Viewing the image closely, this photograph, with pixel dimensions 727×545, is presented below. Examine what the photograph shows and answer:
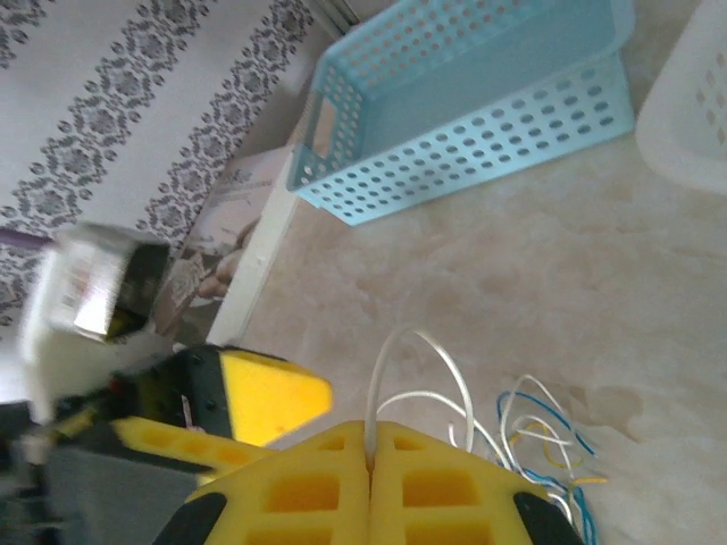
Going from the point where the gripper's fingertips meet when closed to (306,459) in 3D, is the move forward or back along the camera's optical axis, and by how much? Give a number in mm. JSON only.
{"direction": "back", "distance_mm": 20}

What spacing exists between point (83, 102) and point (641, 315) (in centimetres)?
62.6

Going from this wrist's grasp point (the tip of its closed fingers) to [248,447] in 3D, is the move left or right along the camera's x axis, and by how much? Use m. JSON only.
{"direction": "left", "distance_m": 0.037}

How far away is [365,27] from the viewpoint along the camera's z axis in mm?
475

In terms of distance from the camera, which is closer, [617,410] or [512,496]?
[512,496]

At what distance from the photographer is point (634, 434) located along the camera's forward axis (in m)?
0.24

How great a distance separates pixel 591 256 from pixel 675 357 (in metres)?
0.08

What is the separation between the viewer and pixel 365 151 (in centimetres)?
51.2

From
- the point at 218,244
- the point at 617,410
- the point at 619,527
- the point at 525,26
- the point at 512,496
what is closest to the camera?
the point at 512,496

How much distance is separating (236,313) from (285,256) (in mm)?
88

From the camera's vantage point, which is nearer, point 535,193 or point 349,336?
point 535,193

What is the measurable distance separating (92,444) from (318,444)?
86mm

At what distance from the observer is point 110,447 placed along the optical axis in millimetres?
126

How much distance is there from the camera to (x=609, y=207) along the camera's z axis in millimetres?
305

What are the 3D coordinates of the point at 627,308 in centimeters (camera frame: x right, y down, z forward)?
(16.1, 1.9, 27.0)

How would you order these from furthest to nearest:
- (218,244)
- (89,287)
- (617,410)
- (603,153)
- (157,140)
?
(157,140) → (218,244) → (603,153) → (617,410) → (89,287)

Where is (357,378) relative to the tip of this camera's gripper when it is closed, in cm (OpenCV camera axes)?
(-0.6, 5.0, 28.5)

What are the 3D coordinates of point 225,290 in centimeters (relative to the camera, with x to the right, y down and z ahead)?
(-15.6, 1.4, 50.3)

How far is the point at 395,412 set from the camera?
0.34m

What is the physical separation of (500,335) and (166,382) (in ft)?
0.71

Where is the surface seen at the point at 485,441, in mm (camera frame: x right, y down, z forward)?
(79, 106, 288)

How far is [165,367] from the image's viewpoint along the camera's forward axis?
0.703 ft

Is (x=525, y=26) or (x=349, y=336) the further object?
(x=525, y=26)

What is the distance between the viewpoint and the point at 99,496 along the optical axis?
0.393 ft

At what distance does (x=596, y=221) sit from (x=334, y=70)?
346 mm

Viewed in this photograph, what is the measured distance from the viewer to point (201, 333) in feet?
1.62

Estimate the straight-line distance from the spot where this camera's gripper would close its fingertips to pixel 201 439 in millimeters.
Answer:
73
